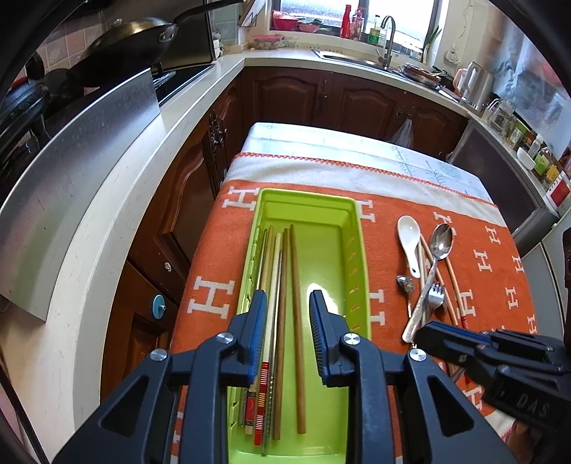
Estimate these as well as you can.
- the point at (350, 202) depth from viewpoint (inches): 10.0
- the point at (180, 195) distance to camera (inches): 13.8
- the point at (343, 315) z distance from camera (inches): 8.7
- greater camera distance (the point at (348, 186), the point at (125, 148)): point at (348, 186)
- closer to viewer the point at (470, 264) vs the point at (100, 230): point at (100, 230)
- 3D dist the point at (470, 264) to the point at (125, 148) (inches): 21.6
